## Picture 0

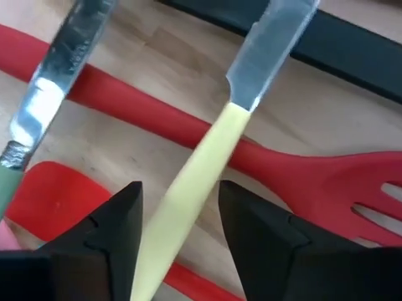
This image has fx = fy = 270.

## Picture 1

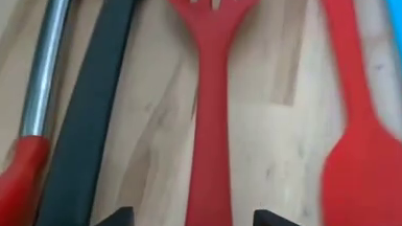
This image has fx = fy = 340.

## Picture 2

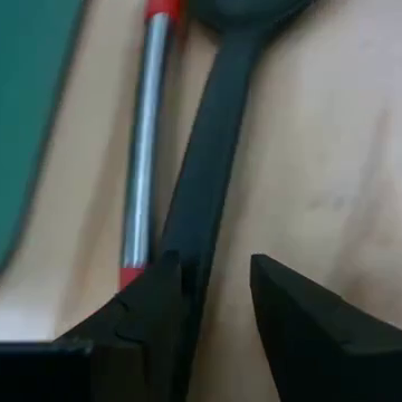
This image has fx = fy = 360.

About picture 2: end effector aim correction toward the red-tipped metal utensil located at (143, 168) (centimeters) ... left 2.6, up 1.9
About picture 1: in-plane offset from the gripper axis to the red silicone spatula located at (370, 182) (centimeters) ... right 7.2, up 0.3
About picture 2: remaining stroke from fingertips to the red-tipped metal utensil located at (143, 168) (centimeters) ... 4.4
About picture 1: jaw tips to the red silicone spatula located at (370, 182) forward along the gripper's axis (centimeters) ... 2.6
